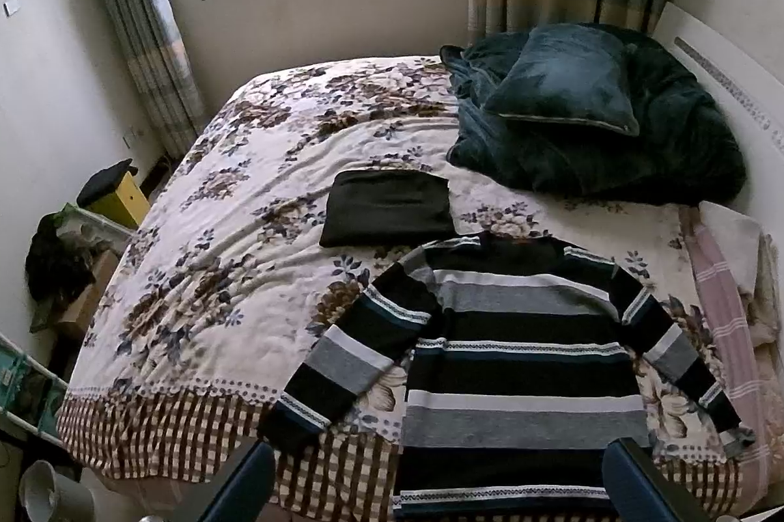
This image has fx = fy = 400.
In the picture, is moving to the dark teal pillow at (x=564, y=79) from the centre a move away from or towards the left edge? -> away from
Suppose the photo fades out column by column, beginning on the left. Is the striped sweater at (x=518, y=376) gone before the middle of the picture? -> no
